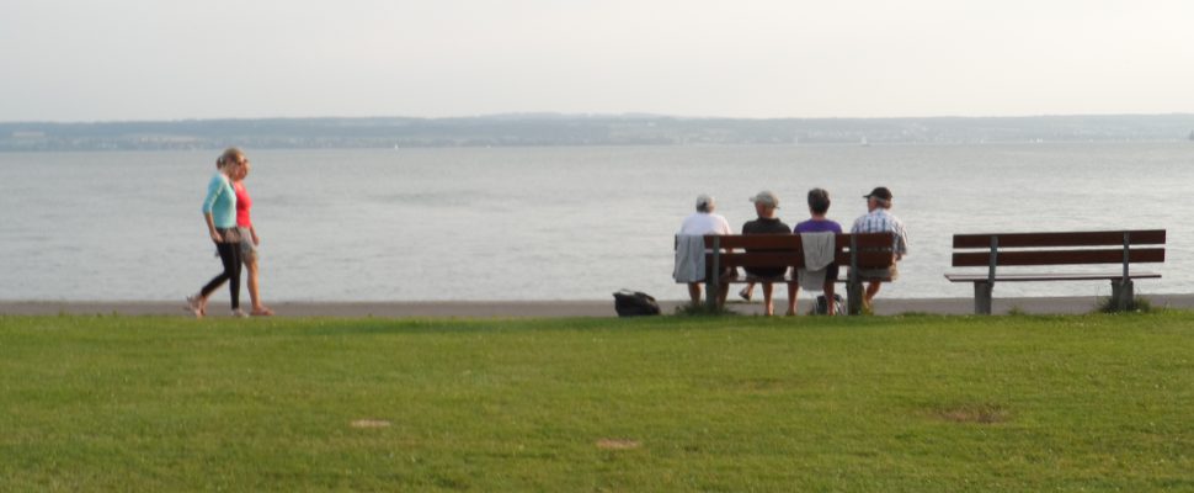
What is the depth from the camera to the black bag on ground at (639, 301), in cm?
1318.8
